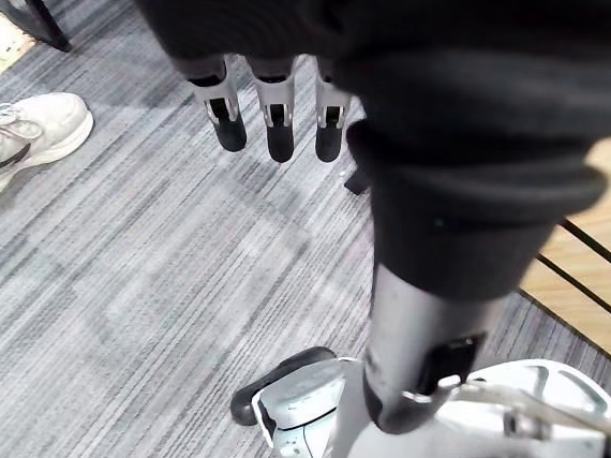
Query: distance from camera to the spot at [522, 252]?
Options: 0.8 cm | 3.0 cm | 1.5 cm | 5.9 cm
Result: 5.9 cm
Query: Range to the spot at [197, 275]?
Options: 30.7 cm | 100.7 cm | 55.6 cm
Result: 55.6 cm
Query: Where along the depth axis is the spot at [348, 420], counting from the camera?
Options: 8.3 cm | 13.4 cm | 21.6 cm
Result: 13.4 cm
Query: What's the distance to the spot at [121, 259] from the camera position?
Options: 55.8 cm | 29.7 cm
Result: 55.8 cm
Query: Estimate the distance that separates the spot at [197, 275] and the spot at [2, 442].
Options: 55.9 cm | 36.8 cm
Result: 36.8 cm
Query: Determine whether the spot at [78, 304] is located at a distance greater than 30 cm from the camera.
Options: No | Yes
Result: Yes
